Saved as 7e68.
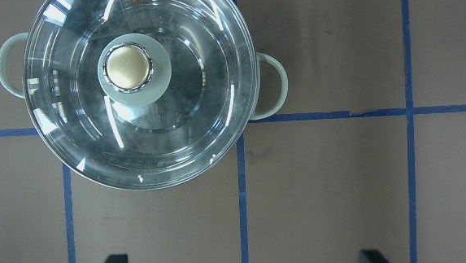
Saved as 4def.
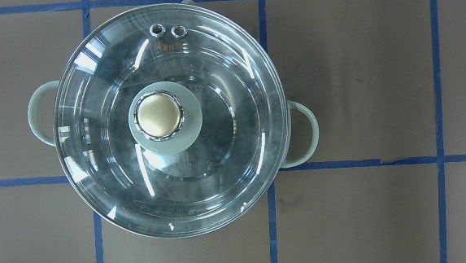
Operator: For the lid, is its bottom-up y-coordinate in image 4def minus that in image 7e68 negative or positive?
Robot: negative
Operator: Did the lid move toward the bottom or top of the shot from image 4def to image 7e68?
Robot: top
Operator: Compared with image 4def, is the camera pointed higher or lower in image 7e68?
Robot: lower
